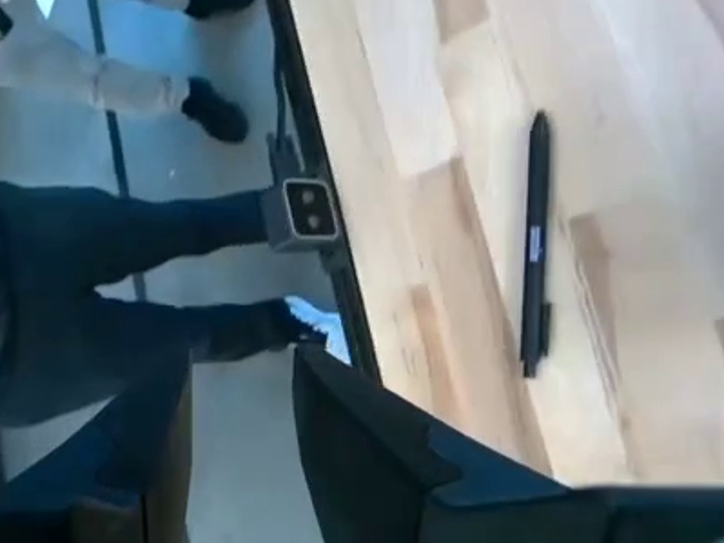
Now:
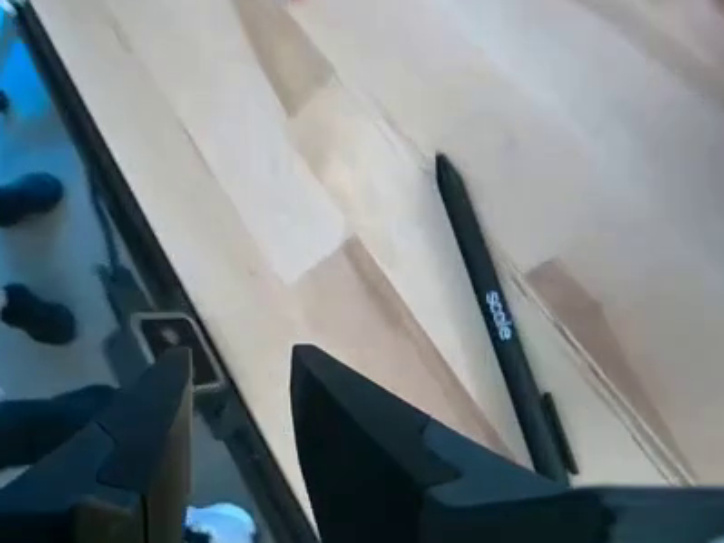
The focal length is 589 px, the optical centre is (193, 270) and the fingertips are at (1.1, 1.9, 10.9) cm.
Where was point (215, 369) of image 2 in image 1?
[334, 225]
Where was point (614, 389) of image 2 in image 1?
[594, 313]
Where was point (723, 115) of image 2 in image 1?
out of view
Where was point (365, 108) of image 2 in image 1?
[502, 57]
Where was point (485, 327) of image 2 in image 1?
[524, 249]
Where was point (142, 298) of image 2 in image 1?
[295, 162]
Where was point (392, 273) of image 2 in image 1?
[478, 191]
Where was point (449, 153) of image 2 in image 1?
[549, 112]
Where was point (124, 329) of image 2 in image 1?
[276, 186]
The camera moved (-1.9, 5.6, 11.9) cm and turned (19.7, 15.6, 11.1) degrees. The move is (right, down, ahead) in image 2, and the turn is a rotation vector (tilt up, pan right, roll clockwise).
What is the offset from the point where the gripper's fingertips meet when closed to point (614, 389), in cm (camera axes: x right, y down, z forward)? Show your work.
In image 1: (594, 313)
Lens distortion: small
Without the rotation = (594, 313) rotated by (-19.7, -15.6, -11.1) degrees = (427, 448)
Parallax in x = 427 - 614 = -187 px
Pixels from centre = 427 - 193 = 234 px
Depth = (focal length * move right - pixels from centre * move ahead) / parallax = (589 * (-1.9) - 234 * 11.9) / (-187) = (-1119.1 - 2784.6) / (-187) = -3903.7 / (-187) = 20.9 cm
Right of the camera ≈ 15.1 cm
Down from the camera ≈ 4.3 cm
Offset = (right, down, depth) - fingertips = (15.1, 4.3, 20.9) - (1.1, 1.9, 10.9) = (14.0, 2.4, 10.0) cm
Between the fingers? no
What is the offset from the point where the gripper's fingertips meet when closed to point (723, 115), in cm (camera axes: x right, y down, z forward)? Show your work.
In image 1: out of view, so can't triangulate
Estimated depth ≈ 19.3 cm
Right of the camera ≈ 17.6 cm
Down from the camera ≈ -5.1 cm
Offset = (right, down, depth) - fingertips = (17.6, -5.1, 19.3) - (1.1, 1.9, 10.9) = (16.5, -7.0, 8.4) cm
Between the fingers? no
